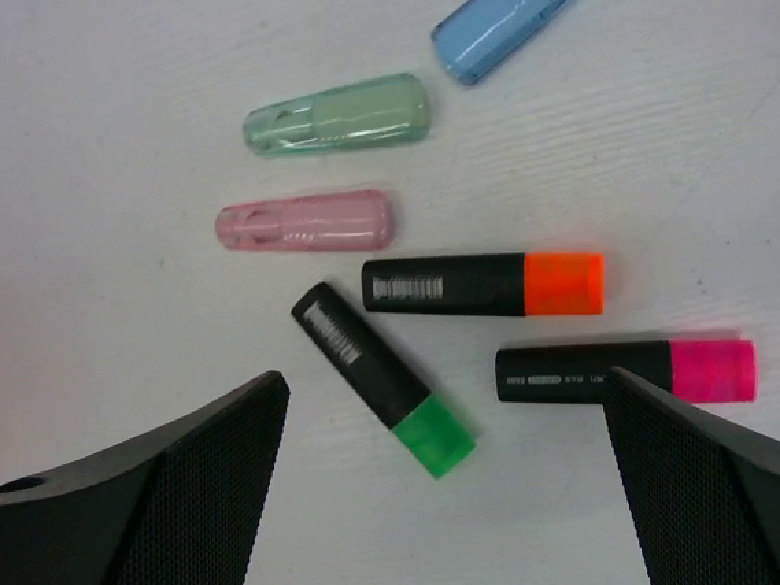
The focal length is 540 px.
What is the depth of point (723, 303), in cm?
22.5
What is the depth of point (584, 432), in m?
0.24
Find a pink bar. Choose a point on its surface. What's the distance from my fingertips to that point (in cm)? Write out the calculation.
Where the fingertips would meet: at (444, 373), depth ≈ 14.9 cm
Pink bar: at (714, 371), depth ≈ 21.4 cm
Forward = object depth - fingertip depth = 21.4 - 14.9 = 6.5 cm
Right of the fingertips ≈ 10.7 cm
Down from the fingertips ≈ 0.7 cm
Total distance = sqrt(forward^2 + right^2 + down^2) = sqrt(6.5^2 + 10.7^2 + 0.7^2) = 12.5 cm
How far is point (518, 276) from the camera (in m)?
0.22
